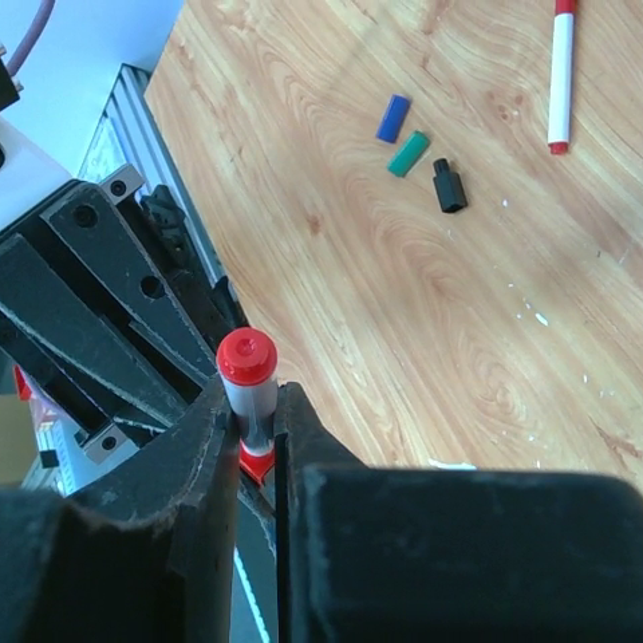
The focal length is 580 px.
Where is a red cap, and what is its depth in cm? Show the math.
Position in the image: (247, 351)
Edges: (217, 356), (276, 356)
Apparent span = 276 - 217 = 59 px
Physical span ≈ 1.1 cm
Distance from the camera = focal length * physical span / apparent span = 580 * 1.1 / 59 = 10.8 cm
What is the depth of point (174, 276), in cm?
22.3
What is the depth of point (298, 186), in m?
0.47
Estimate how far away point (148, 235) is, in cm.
22.5
